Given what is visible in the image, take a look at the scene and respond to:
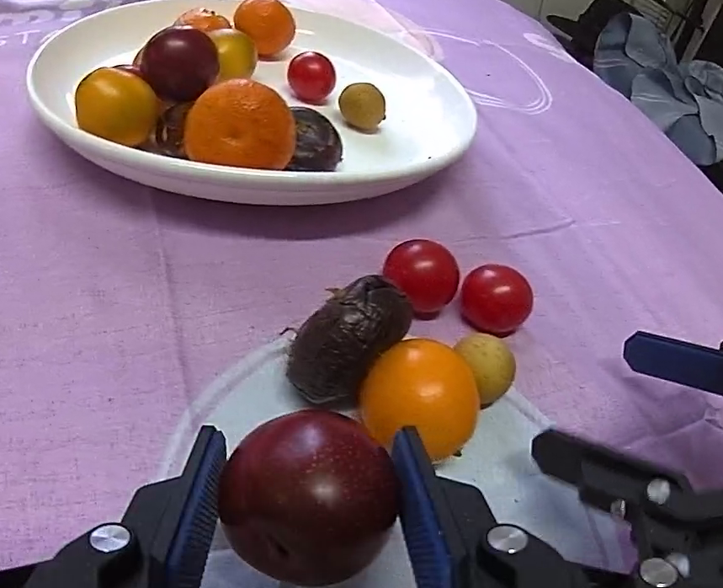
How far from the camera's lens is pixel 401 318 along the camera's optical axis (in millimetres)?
161

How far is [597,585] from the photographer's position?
0.228 feet

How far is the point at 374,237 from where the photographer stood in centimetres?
23.4

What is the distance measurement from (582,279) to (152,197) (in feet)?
0.713

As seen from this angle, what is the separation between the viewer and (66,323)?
0.160 meters

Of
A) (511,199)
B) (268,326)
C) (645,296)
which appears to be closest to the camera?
(268,326)

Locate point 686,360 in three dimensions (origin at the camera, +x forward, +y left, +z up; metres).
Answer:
(0.182, -0.135, -0.026)

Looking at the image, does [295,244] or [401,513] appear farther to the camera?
[295,244]

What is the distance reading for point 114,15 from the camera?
0.284m

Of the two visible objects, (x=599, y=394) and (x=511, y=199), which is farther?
(x=511, y=199)

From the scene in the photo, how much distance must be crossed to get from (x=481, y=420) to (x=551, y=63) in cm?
45.0

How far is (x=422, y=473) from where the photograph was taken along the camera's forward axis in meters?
0.098

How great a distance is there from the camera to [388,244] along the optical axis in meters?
0.232

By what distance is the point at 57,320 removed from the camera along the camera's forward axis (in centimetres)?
16.0

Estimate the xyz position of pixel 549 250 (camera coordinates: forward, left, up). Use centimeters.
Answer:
(26.8, -10.2, 2.4)

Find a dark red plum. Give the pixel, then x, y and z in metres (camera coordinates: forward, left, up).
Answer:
(307, 496), at (0.095, 0.010, -0.039)

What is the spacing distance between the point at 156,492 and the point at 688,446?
0.223m

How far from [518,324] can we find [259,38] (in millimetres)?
250
